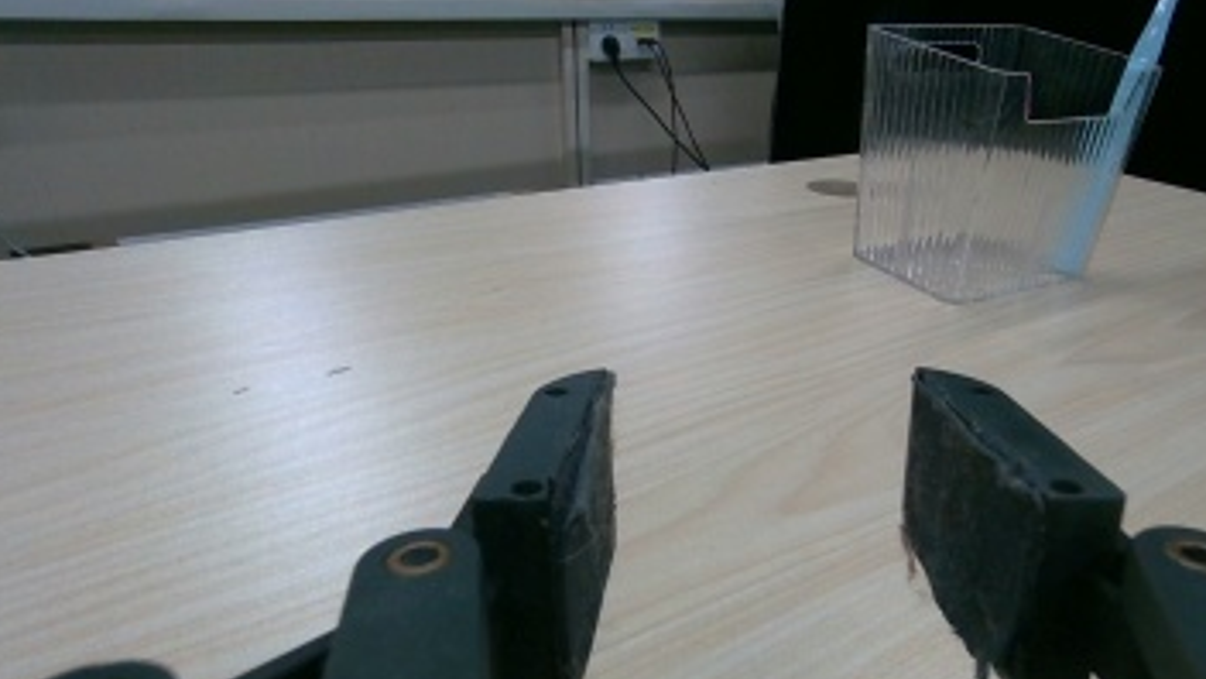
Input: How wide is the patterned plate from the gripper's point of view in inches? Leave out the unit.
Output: Not found.
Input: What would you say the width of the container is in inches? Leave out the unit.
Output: 4.8
